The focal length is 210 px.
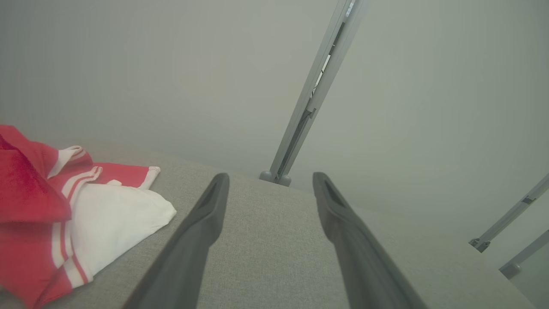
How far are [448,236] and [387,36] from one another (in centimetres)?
57.6

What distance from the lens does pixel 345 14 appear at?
0.54 metres

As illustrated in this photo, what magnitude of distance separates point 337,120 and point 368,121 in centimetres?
10.1

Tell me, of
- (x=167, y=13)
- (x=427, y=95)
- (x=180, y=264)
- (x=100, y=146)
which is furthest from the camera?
(x=427, y=95)

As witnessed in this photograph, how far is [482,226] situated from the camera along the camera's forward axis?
2.956ft

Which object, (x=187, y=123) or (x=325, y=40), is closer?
(x=325, y=40)

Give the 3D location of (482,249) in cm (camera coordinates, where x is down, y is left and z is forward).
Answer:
(40.4, -99.5, 95.8)

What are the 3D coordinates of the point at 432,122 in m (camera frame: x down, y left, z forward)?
(-0.137, -0.519, 0.676)

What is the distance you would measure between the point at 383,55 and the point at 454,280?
0.57m

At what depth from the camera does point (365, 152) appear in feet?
2.41

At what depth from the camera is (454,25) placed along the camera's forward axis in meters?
0.54

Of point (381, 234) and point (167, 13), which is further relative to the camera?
point (167, 13)

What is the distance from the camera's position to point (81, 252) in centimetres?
19.9

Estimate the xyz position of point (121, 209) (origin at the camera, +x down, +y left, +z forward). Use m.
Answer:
(0.053, 0.181, 0.246)

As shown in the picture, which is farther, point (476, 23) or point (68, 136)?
point (68, 136)

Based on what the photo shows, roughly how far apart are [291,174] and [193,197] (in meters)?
0.48

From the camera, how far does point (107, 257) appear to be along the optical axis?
21.1 cm

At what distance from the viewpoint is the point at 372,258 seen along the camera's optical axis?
6.2cm

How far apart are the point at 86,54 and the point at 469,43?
1.08 m

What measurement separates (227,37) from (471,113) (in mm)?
791

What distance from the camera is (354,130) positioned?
693mm

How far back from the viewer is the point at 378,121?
2.221 ft

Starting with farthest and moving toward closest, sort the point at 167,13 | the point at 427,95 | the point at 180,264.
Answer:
the point at 427,95 → the point at 167,13 → the point at 180,264
